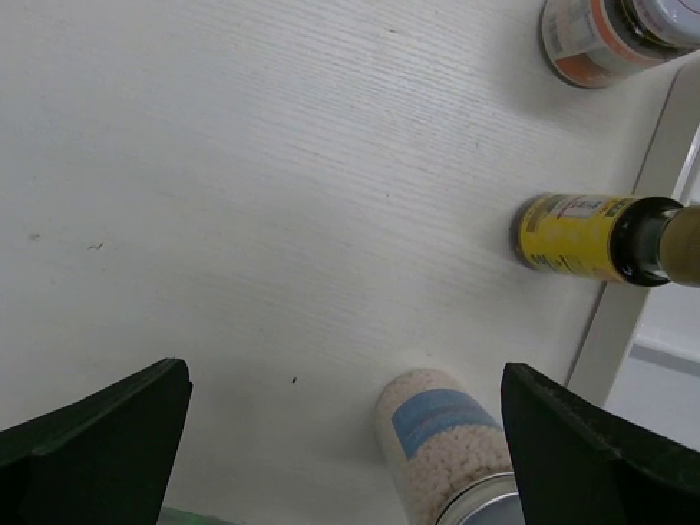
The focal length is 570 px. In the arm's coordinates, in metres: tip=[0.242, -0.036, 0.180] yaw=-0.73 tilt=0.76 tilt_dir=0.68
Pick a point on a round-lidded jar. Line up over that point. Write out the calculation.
Round-lidded jar: at (620, 17)
Going straight down, the gripper lands at: (309, 298)
Offset right in the picture ~ 0.127 m
Offset up in the picture ~ 0.127 m
Picture right, in the arm's axes = (cos(yaw), sin(yaw)) = (cos(-0.73), sin(-0.73)) = (0.745, -0.667)
Picture up, in the arm's axes = (-sin(yaw), cos(yaw)) = (0.667, 0.745)
Move = offset right * picture right + offset up * picture up = 0.127 * (0.745, -0.667) + 0.127 * (0.667, 0.745) = (0.179, 0.010) m
New position = tip + move = (0.242, -0.036) + (0.179, 0.010) = (0.421, -0.026) m
Distance to move = sqrt(0.179**2 + 0.010**2) = 0.179 m
Lined up before the move (within 0.02 m)? 0.179 >= 0.02, so no
